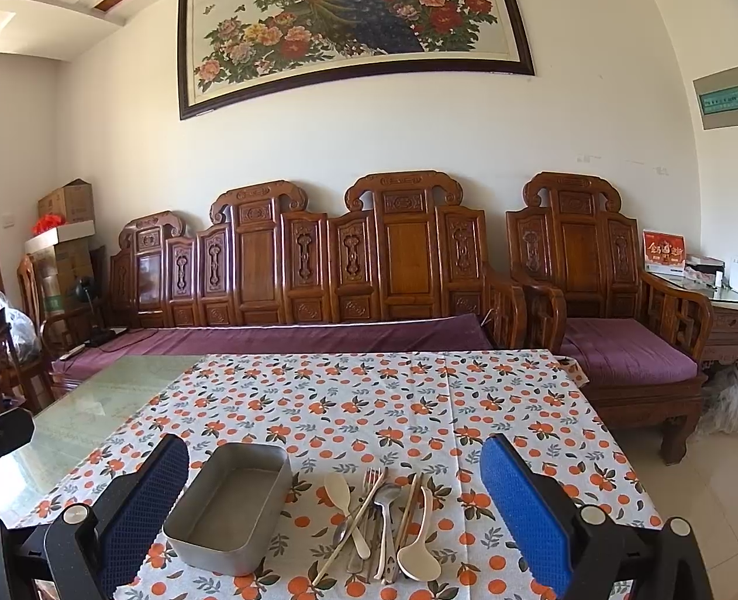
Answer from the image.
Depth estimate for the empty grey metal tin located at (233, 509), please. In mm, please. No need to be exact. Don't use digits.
four hundred nineteen millimetres

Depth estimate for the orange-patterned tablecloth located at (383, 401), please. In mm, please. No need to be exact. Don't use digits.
seven hundred seven millimetres

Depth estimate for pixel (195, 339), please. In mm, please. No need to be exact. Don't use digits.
one thousand four hundred eighty-nine millimetres

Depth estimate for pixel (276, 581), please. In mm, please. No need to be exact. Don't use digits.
three hundred eight millimetres

